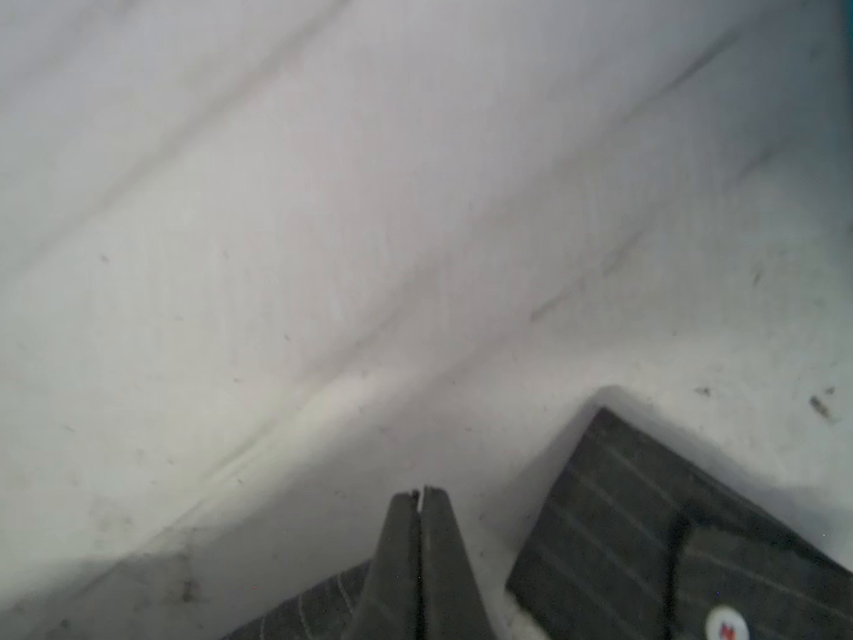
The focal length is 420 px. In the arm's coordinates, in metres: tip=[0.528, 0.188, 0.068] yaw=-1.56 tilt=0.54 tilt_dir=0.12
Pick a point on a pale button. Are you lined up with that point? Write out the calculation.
Pale button: pixel (727, 631)
Going straight down, the gripper lands at: (420, 449)
Offset right in the image ≈ 0.087 m
Offset up in the image ≈ -0.043 m
Image right, in the arm's axes = (cos(yaw), sin(yaw)) = (cos(-1.56), sin(-1.56)) = (0.011, -1.000)
Image up, in the arm's axes = (-sin(yaw), cos(yaw)) = (1.000, 0.011)
Move = offset right · image right + offset up · image up = 0.087 · (0.011, -1.000) + (-0.043) · (1.000, 0.011) = (-0.042, -0.087) m
New position = tip + move = (0.528, 0.188) + (-0.042, -0.087) = (0.486, 0.101) m
Length of the move = √((-0.042)² + (-0.087)²) = 0.097 m
Lined up (within 0.02 m)? 0.097 ≥ 0.02, so no
